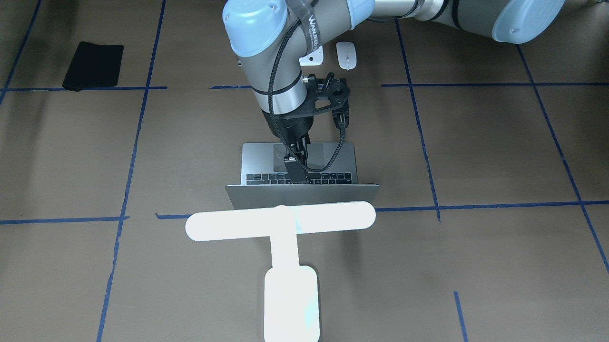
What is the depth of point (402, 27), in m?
1.121
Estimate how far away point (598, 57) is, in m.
1.115
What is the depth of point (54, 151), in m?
0.880
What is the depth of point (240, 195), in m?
0.660
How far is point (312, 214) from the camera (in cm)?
48.1
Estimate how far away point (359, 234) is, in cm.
82.0
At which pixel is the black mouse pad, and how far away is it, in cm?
(92, 65), 99.6 cm
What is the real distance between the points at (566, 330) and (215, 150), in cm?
95.4
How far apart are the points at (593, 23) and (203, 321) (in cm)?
160.3
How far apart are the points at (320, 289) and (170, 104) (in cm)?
66.5
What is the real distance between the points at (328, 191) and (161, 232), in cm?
44.0
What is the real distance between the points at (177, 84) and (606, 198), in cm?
124.7
